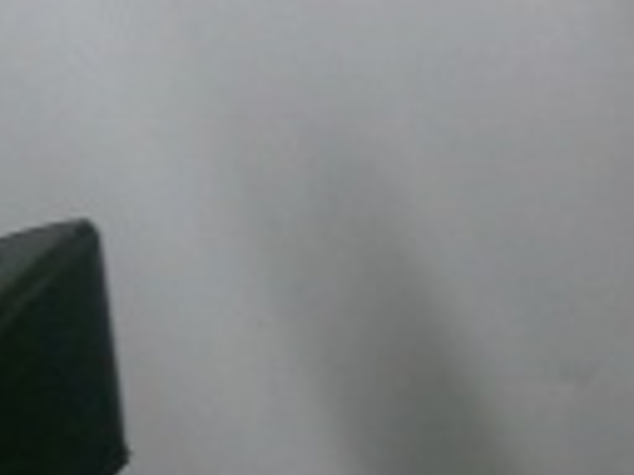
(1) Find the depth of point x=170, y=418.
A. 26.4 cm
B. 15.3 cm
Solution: B. 15.3 cm
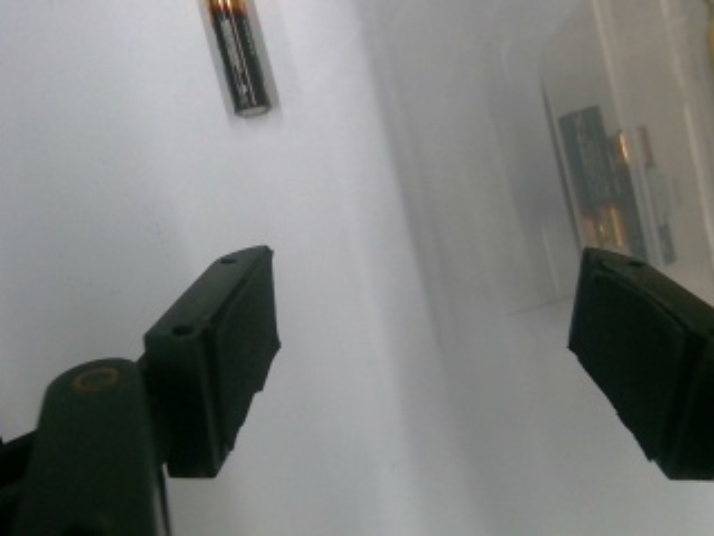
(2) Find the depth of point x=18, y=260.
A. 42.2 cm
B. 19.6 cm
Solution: B. 19.6 cm
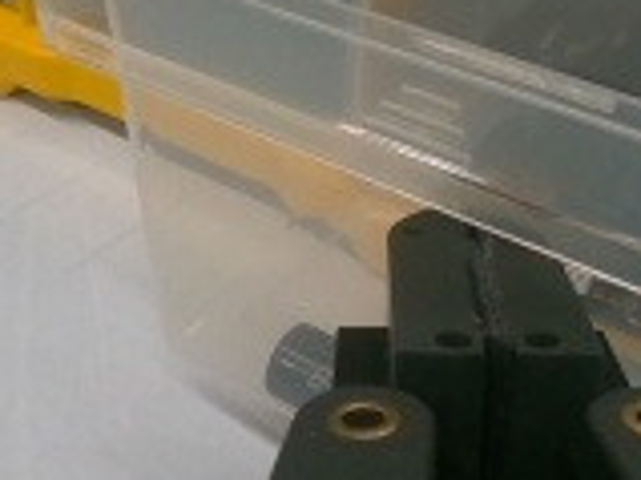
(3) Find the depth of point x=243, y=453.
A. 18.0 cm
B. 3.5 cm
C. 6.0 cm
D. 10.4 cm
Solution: A. 18.0 cm
